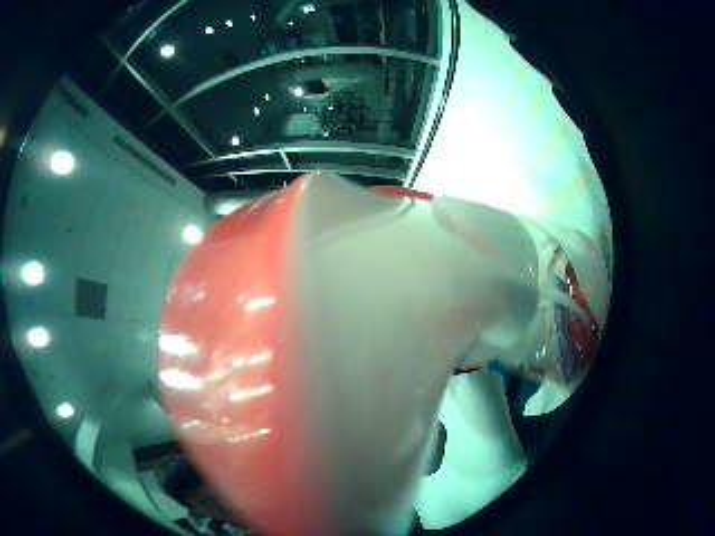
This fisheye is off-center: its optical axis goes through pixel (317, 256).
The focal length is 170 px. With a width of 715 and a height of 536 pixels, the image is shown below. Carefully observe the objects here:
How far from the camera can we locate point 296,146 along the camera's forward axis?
1.968m
